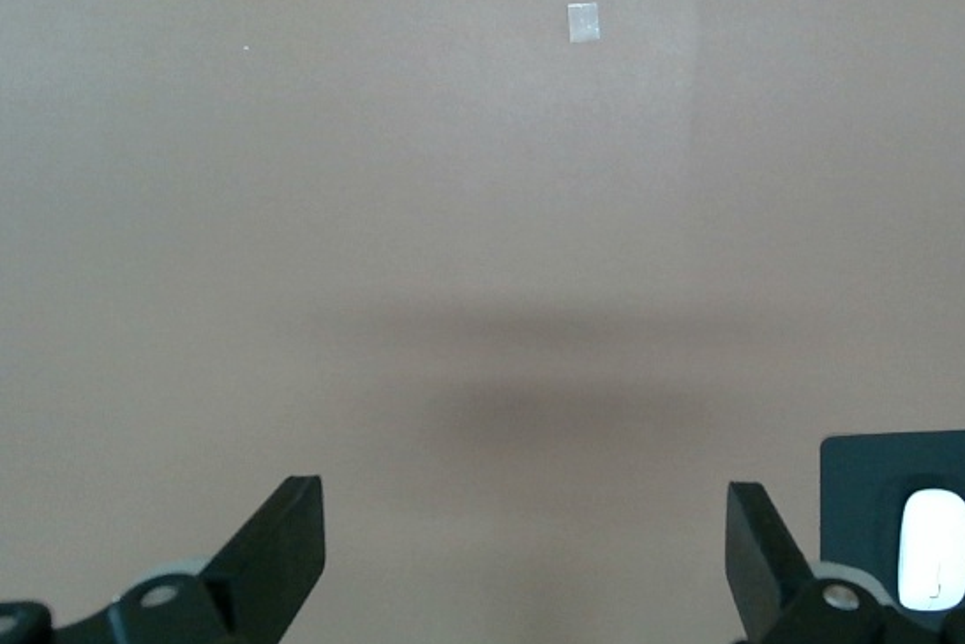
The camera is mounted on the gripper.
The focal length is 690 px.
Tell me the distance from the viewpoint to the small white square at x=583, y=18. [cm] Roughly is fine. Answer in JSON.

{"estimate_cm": 55}

